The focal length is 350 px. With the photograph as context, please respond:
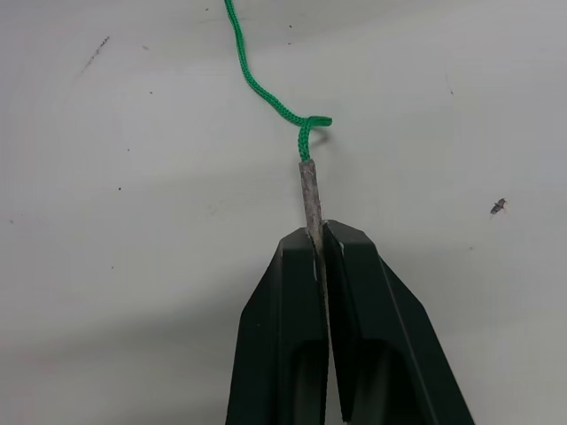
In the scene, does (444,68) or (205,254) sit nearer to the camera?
(205,254)

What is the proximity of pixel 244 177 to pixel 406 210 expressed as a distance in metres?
0.05

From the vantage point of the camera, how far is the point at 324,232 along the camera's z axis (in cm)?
9.9

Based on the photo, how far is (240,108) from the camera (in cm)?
12.5

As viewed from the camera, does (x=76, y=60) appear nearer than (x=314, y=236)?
No

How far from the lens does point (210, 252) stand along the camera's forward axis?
0.11 metres

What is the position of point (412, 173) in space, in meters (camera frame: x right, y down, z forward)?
(0.044, -0.012, 0.118)

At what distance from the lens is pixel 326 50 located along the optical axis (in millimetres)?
135

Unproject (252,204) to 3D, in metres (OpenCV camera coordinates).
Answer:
(-0.010, -0.002, 0.112)

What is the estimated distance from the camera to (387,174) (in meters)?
0.12

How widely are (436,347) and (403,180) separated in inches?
2.60

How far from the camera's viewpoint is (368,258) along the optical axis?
0.07 meters

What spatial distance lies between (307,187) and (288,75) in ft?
0.16

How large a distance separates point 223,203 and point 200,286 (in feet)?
0.09

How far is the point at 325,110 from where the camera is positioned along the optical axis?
0.408 feet

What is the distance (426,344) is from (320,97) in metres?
0.09

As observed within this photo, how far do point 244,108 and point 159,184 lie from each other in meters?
0.04

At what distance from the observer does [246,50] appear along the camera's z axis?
134mm

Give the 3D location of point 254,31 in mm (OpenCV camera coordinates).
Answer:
(-12, -71, 137)

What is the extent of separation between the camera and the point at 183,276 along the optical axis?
10.5 centimetres

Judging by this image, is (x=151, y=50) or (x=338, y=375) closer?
(x=338, y=375)

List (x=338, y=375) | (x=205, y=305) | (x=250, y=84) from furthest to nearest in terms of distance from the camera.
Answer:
(x=250, y=84), (x=205, y=305), (x=338, y=375)

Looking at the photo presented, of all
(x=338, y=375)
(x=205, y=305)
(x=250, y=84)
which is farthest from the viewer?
(x=250, y=84)
